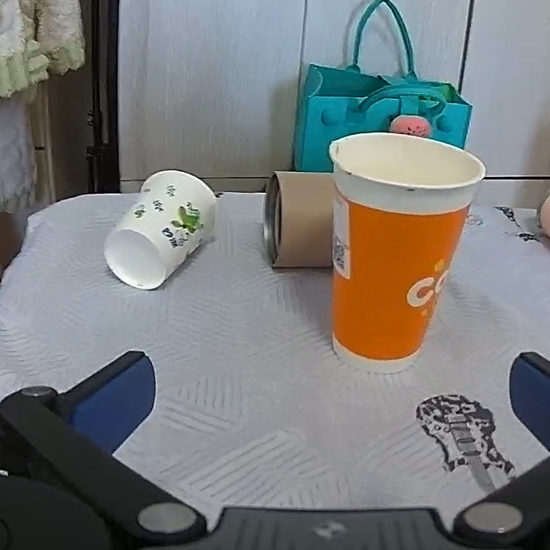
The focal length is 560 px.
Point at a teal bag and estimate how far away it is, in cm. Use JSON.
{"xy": [379, 118], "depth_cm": 90.0}
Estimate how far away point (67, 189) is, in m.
1.187
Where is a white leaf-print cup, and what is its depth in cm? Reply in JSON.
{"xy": [160, 237], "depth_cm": 37.6}
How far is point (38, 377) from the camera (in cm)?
29.1
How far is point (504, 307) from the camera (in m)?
0.423
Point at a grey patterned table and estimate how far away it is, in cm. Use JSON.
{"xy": [245, 364], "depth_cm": 33.4}
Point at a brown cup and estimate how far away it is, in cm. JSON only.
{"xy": [298, 230], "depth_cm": 40.7}
